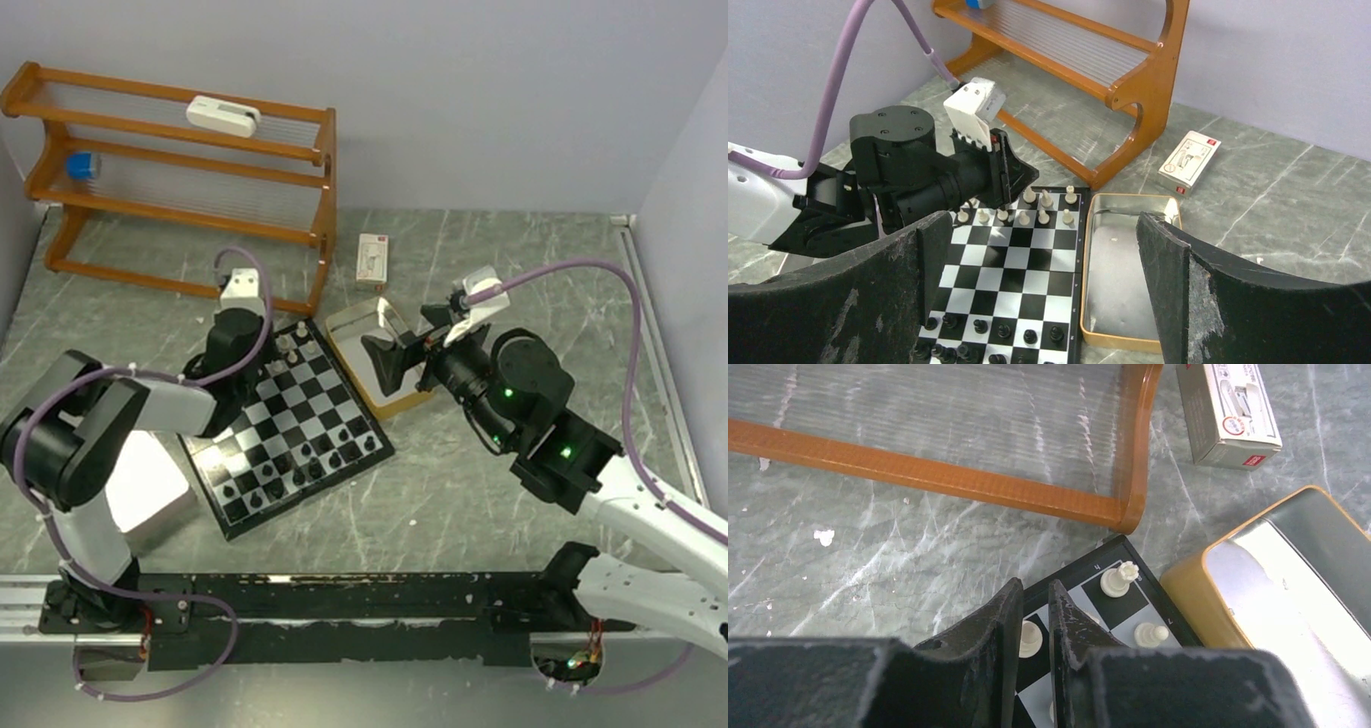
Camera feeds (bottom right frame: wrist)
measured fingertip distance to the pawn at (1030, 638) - 46 mm
